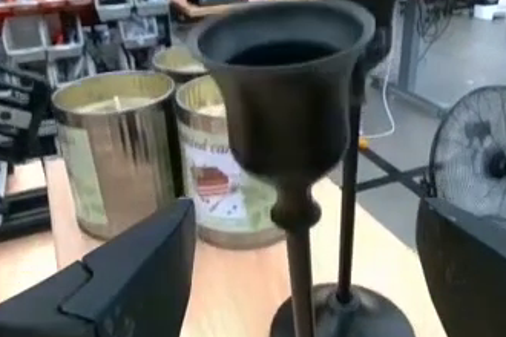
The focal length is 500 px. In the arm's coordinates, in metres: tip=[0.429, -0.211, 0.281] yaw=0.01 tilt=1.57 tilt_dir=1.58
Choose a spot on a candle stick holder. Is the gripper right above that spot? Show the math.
Candle stick holder: at (281, 48)
Spot straight below the gripper: (304, 217)
Error right in the picture ≈ -0.004 m
Error up in the picture ≈ 0.000 m
Picture right, in the arm's axes = (cos(yaw), sin(yaw)) = (cos(0.01), sin(0.01)) = (1.000, 0.010)
Picture up, in the arm's axes = (-sin(yaw), cos(yaw)) = (-0.010, 1.000)
Move = error right * picture right + error up * picture up = -0.004 * (1.000, 0.010) + 0.000 * (-0.010, 1.000) = (-0.004, 0.000) m
Goal = tip + move = (0.429, -0.211) + (-0.004, 0.000) = (0.425, -0.211) m
Length of the move = sqrt((-0.004)^2 + 0.000^2) = 0.004 m
Lined up (within 0.02 m)? 0.004 < 0.02, so yes
